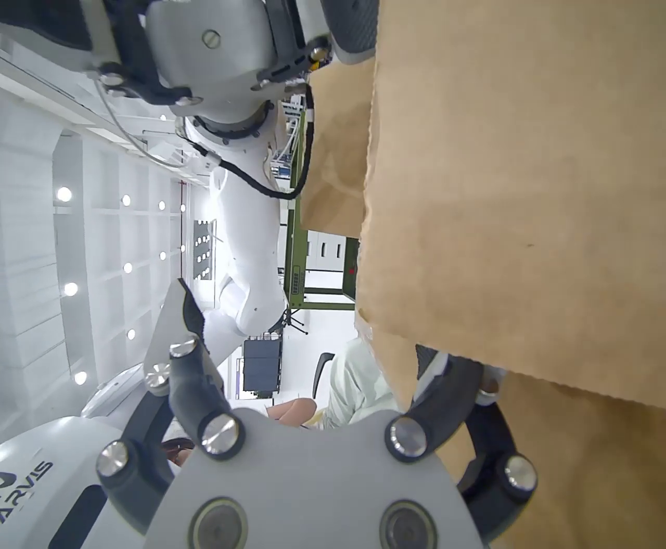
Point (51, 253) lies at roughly 367.0 centimetres from the camera.
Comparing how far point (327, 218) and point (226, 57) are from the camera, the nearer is point (226, 57).
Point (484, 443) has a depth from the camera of 7.0 centimetres.
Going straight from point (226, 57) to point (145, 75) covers 3.8 centimetres.
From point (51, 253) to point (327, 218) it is 543.9 centimetres.
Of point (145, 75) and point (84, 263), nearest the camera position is point (145, 75).
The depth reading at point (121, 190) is 486.8 centimetres.
